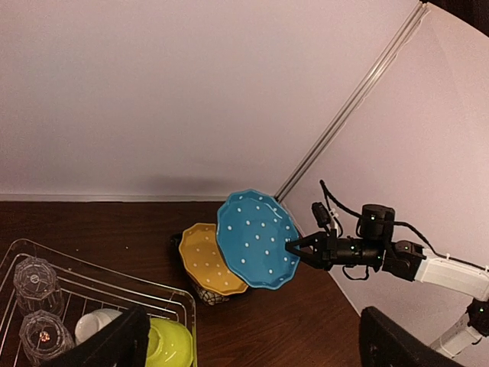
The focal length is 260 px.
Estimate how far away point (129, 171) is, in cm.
57.6
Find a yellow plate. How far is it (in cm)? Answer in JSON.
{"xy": [206, 267], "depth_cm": 54.7}
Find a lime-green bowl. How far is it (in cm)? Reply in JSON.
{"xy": [170, 339], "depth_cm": 31.4}
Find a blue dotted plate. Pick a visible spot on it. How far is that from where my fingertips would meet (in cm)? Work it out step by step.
Where the fingertips would meet: pixel (253, 324), depth ≈ 9.3 cm
Blue dotted plate: pixel (255, 227), depth ≈ 50.0 cm
Ahead = object depth − fingertip depth = 50.0 − 9.3 = 40.7 cm
Right of the fingertips ≈ 0.8 cm
Down from the fingertips ≈ 1.8 cm
Total distance = √(ahead² + right² + down²) = √(40.7² + 0.8² + 1.8²) = 40.7 cm
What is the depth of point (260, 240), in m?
0.493
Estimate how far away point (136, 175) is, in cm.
59.6
